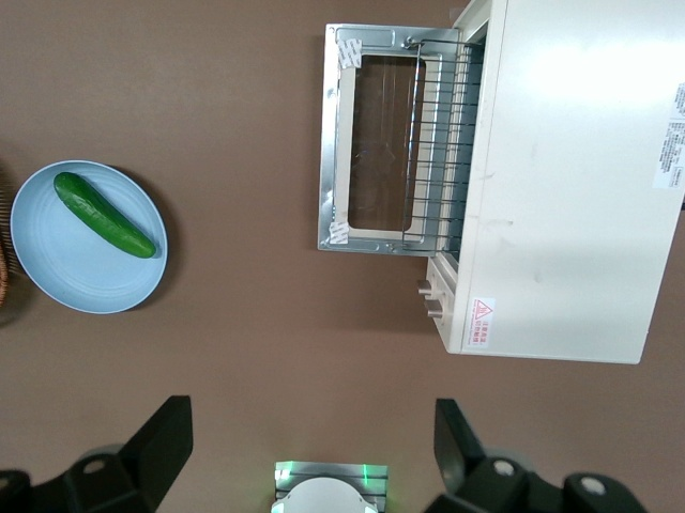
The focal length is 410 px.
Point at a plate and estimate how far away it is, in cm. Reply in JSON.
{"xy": [75, 266], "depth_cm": 61.9}
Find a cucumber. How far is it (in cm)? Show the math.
Position in the image: (75, 191)
Edge pixels: (56, 175), (145, 258)
Size in the image = √((145 − 56)² + (258 − 175)²) = 122 px
Real size ≈ 15.8 cm
Depth = focal length × real size ÷ size in the image = 410 × 15.8 ÷ 122 = 53.1 cm
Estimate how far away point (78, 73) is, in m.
0.552
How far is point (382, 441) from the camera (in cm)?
69.8
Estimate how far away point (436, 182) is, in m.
0.546
